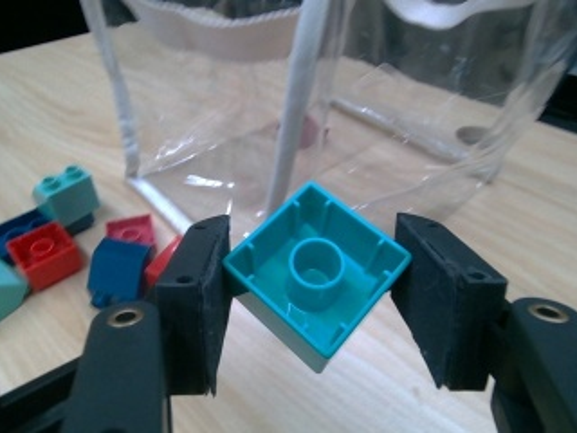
Of the point at (119, 294) and the point at (440, 201), the camera is closer to the point at (119, 294).
Of the point at (377, 85) and the point at (341, 405), the camera is closer to the point at (341, 405).
Seen from the camera, the point at (110, 255) lies at a depth of 8.9 inches.
The distance between the lens and the point at (8, 287) is 8.7 inches.
Along the camera's viewing axis, the point at (253, 376) is 8.3 inches out.
